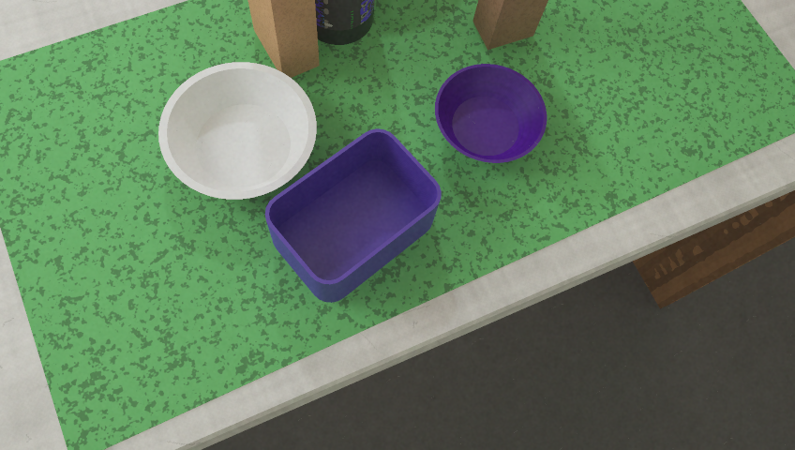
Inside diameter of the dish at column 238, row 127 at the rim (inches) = 3.1
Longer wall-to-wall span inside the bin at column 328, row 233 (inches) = 3.2
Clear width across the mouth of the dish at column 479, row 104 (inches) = 2.5
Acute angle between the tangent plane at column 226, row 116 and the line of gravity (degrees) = 90
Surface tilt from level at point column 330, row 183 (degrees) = 89
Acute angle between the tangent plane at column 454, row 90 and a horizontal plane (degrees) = 57
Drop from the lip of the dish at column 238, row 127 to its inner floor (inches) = 0.8
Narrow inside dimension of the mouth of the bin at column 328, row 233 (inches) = 2.1
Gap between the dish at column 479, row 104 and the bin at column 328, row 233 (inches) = 1.1
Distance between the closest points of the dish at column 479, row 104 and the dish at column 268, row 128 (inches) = 2.7
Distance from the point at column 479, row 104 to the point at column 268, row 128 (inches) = 5.1
